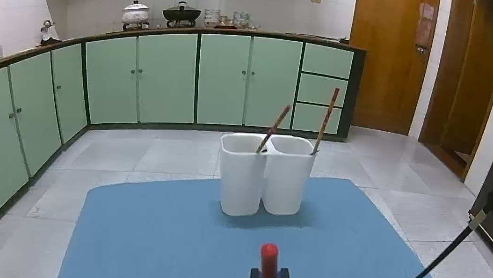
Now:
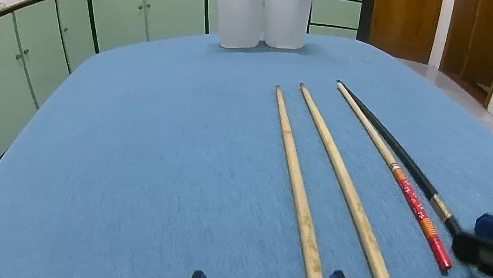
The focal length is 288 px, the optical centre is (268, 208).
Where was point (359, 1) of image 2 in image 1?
[346, 79]
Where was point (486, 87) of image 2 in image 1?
[464, 156]
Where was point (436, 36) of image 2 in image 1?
[417, 107]
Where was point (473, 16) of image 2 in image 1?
[455, 85]
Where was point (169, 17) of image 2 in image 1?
[160, 86]
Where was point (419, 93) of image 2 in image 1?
[396, 277]
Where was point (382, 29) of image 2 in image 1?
[365, 102]
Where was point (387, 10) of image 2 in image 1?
[371, 83]
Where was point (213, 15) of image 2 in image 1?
[203, 88]
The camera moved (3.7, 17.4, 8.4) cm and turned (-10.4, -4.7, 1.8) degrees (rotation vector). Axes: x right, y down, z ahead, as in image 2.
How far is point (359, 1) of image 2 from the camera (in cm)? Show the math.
In image 1: (346, 79)
Lens distortion: too large to triangulate
Estimated depth ~ 158.7 cm
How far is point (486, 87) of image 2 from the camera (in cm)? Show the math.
In image 1: (464, 156)
Lens distortion: too large to triangulate
Estimated depth ~ 221.3 cm
